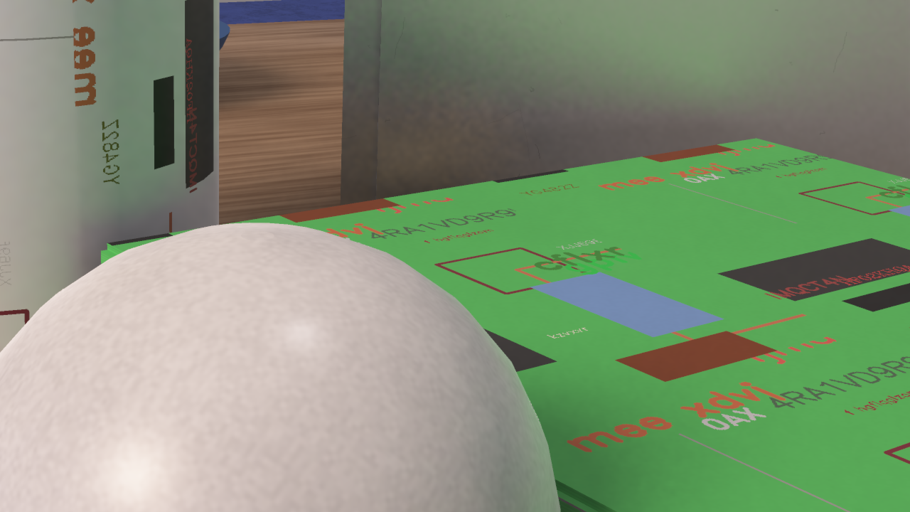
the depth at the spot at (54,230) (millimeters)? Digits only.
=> 240
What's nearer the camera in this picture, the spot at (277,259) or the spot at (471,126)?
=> spot at (277,259)
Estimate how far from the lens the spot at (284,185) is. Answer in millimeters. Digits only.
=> 388
